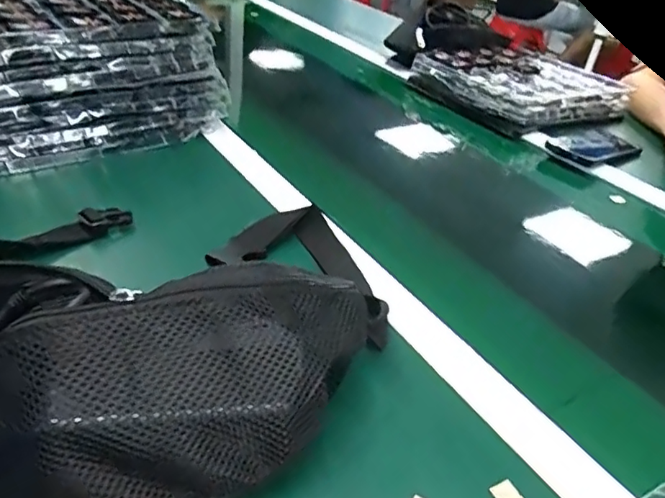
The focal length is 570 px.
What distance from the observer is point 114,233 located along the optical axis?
53.7 centimetres

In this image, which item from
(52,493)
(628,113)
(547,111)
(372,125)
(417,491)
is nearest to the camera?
(52,493)

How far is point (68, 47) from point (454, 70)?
60.7 centimetres

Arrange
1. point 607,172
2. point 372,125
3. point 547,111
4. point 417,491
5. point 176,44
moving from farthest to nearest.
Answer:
1. point 372,125
2. point 547,111
3. point 607,172
4. point 176,44
5. point 417,491

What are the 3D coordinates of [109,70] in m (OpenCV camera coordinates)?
(-0.246, -0.196, 0.632)

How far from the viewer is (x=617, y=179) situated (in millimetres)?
786

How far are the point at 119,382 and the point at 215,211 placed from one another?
0.351 m

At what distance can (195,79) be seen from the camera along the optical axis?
71.2cm

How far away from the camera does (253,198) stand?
64.0 cm

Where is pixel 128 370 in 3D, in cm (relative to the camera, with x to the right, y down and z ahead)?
(-10.2, 6.1, 28.7)

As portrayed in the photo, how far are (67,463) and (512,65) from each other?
0.952m

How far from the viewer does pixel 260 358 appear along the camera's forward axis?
320 millimetres

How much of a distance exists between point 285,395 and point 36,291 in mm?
148

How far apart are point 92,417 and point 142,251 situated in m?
0.297

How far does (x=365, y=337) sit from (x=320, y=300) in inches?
1.64

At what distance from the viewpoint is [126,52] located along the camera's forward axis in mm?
638

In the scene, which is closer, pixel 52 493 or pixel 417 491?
pixel 52 493

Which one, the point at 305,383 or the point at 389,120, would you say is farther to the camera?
the point at 389,120

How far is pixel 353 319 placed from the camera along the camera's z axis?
381 mm

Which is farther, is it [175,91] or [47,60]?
[175,91]

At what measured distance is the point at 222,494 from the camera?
30.7 centimetres

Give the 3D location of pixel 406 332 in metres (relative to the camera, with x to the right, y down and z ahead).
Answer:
(0.062, 0.070, 0.482)

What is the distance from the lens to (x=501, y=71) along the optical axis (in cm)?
97.3
